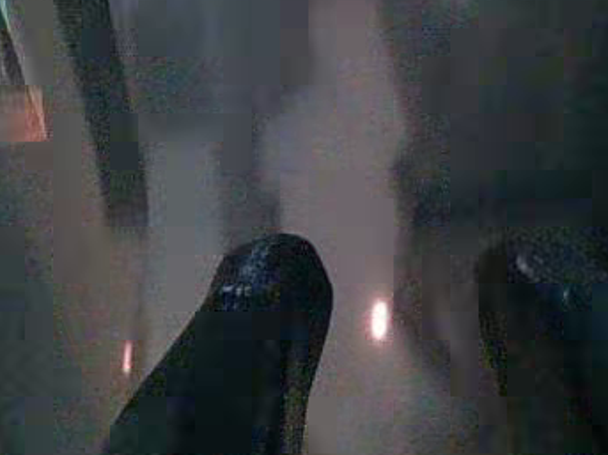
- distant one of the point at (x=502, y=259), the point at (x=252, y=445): the point at (x=502, y=259)
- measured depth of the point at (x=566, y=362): 2.7 in
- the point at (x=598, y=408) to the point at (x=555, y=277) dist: 0.8 in
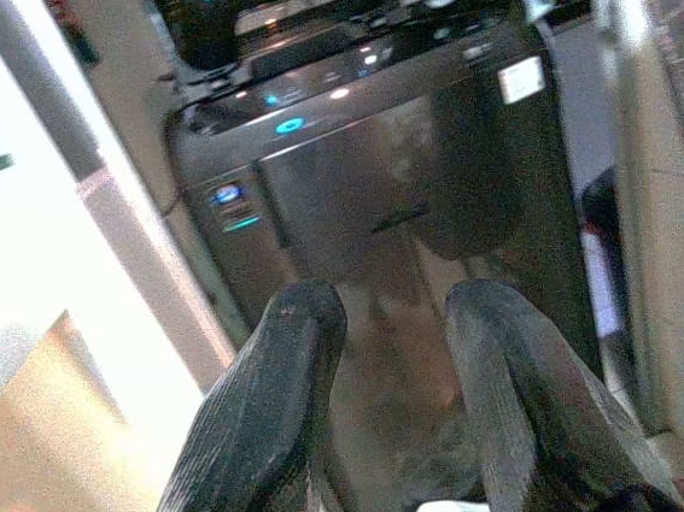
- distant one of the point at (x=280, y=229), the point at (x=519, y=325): the point at (x=280, y=229)
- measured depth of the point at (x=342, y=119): 24.3 in
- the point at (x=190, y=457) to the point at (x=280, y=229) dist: 22.9 in
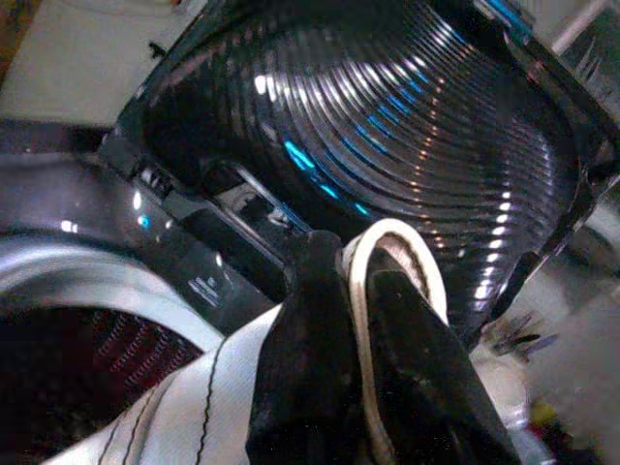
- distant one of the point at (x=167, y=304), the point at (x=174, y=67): the point at (x=167, y=304)
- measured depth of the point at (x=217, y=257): 17.9 in
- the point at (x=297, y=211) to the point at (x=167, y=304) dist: 8.3 in
